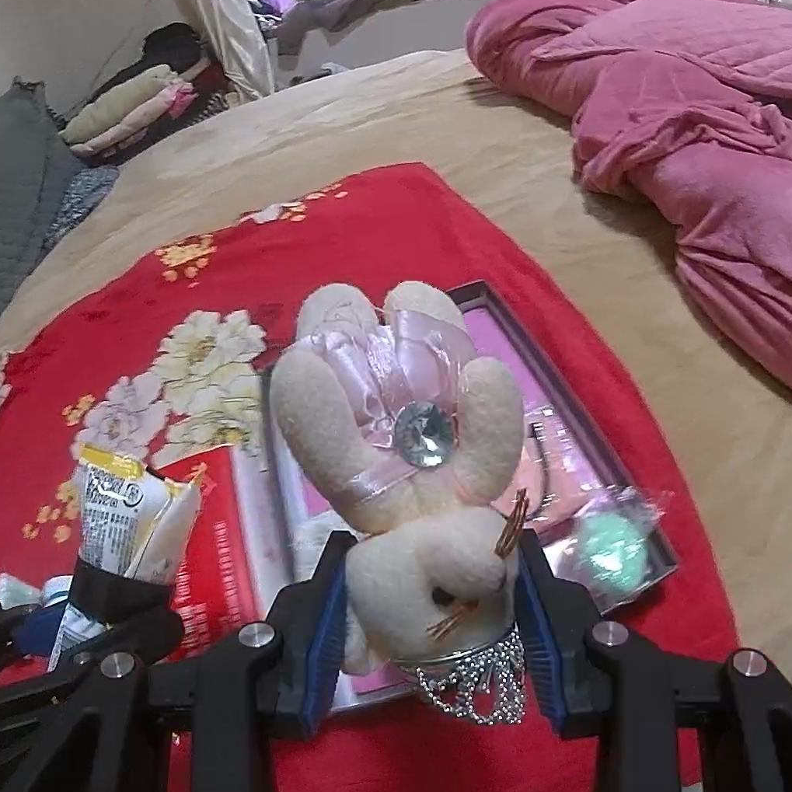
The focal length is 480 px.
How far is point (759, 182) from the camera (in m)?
0.310
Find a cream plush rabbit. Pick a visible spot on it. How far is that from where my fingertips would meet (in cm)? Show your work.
Where the fingertips would meet: at (439, 550), depth ≈ 12.9 cm
Cream plush rabbit: at (402, 425), depth ≈ 10.5 cm
Forward = object depth − fingertip depth = 10.5 − 12.9 = -2.4 cm
Right of the fingertips ≈ -0.8 cm
Down from the fingertips ≈ -3.5 cm
Distance = √(forward² + right² + down²) = √((-2.4)² + (-0.8)² + (-3.5)²) = 4.3 cm
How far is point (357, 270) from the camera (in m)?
0.528
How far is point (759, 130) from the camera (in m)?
0.331
